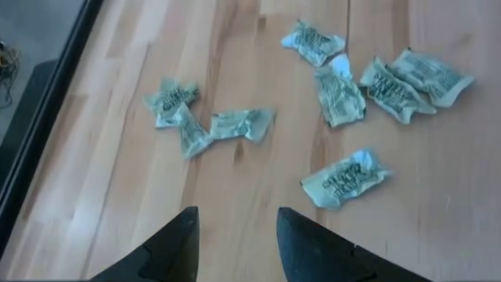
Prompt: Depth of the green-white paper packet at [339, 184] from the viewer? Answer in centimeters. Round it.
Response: Around 21 centimeters.

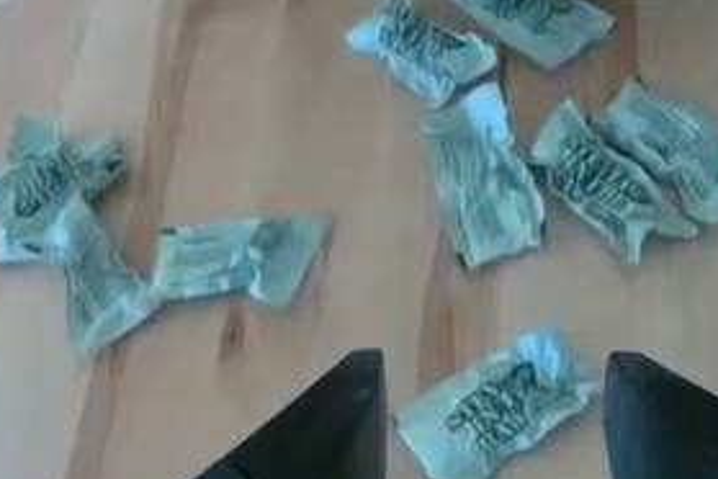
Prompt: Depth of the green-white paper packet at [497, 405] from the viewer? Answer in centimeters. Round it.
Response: Around 23 centimeters.

